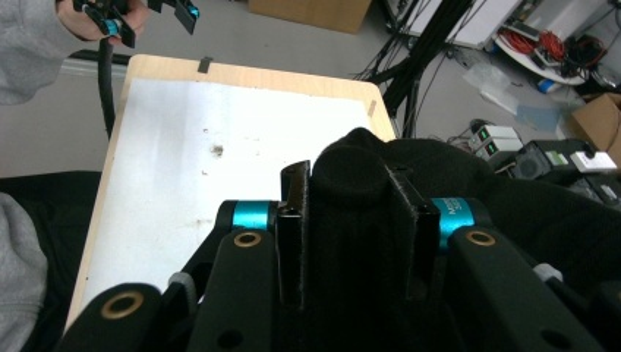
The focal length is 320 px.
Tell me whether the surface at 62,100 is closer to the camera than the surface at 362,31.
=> yes
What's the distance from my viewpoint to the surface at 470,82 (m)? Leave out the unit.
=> 2.25
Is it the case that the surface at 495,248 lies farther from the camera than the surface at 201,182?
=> no
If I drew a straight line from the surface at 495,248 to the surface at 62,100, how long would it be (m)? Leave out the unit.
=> 1.64
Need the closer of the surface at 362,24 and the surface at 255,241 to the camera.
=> surface at 255,241
